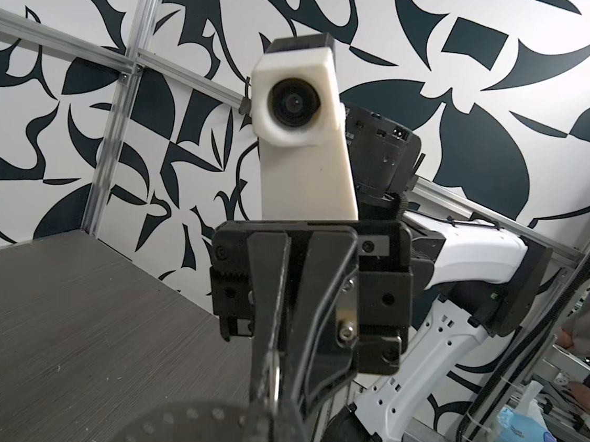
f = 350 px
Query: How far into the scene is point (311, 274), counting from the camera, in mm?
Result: Approx. 138 mm
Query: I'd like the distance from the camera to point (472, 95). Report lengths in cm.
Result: Approx. 68.9 cm
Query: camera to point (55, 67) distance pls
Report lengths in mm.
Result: Approx. 672 mm
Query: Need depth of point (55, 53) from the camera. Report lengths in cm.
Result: Approx. 66.0 cm
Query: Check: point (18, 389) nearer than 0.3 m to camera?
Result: Nope
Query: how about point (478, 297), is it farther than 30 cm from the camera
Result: Yep
